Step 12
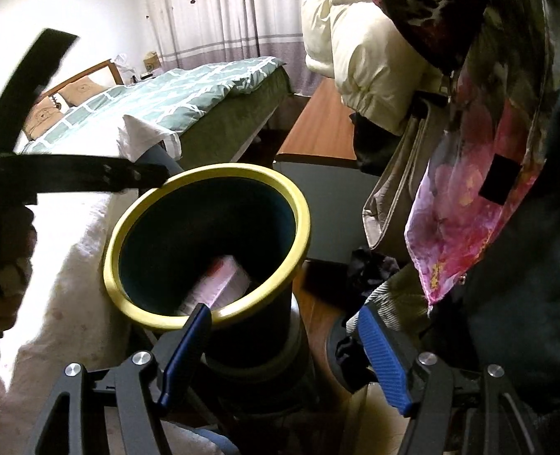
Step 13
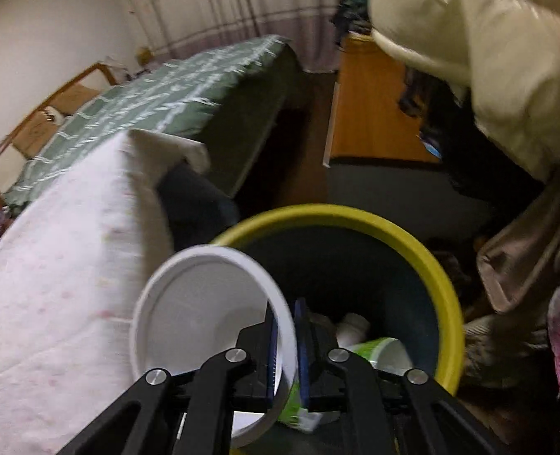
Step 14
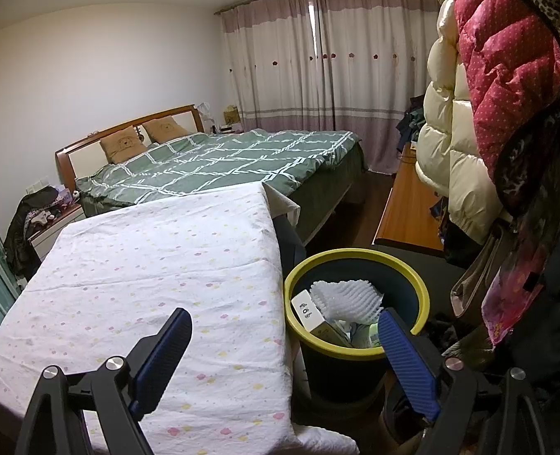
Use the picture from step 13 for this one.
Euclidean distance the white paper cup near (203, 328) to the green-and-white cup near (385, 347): 144 mm
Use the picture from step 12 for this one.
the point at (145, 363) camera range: 65 mm
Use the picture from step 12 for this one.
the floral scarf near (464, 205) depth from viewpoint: 137 mm
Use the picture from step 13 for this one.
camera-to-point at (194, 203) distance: 465 mm
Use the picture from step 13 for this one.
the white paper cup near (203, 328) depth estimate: 139 mm
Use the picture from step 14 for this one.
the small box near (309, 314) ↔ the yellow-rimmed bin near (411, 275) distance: 187 mm
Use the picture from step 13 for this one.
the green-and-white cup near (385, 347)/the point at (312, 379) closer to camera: The point at (312, 379)
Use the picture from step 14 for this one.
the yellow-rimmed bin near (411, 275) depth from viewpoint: 378 mm
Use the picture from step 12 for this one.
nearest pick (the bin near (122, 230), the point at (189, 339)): The point at (189, 339)
